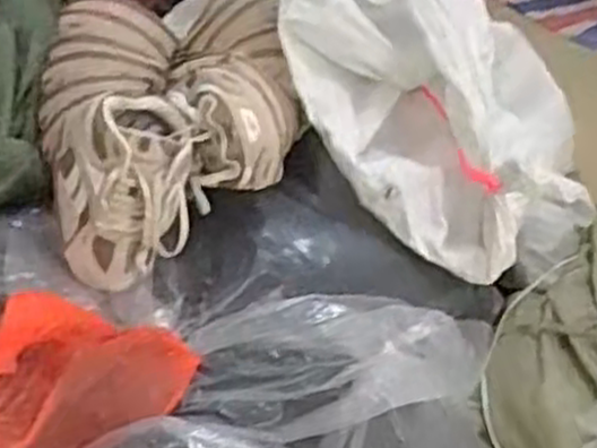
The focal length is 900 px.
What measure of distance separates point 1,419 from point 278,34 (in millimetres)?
599

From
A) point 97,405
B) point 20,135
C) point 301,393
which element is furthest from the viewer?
point 20,135

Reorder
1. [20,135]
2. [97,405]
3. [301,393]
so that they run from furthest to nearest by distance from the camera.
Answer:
[20,135] → [301,393] → [97,405]

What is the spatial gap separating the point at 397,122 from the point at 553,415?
54.1 centimetres

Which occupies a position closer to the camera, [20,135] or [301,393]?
[301,393]

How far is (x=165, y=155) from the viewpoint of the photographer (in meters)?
1.036

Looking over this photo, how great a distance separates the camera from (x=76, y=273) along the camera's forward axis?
104.5 centimetres

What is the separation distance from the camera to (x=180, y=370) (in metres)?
1.000

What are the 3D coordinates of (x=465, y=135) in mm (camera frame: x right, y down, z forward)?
(217, -115, 1166)

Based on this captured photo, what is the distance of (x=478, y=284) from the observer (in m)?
1.166

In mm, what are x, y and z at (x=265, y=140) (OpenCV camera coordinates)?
(-39, -98, 1061)

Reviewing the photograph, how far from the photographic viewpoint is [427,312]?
1103mm

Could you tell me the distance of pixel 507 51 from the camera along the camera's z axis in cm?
137.4

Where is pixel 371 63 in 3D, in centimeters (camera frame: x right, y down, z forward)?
(9.6, -21.1, 118.8)

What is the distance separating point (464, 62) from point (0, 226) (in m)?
0.637

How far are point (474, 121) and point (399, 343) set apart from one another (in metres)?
0.301

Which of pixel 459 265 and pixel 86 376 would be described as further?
pixel 459 265

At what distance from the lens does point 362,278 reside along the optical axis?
3.668 feet

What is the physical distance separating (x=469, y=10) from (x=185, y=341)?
0.581 metres

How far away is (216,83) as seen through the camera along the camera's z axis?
1.075 meters

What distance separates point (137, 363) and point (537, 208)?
644 mm

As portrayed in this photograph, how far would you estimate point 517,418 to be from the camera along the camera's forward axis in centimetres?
102.8

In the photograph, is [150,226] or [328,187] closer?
[150,226]
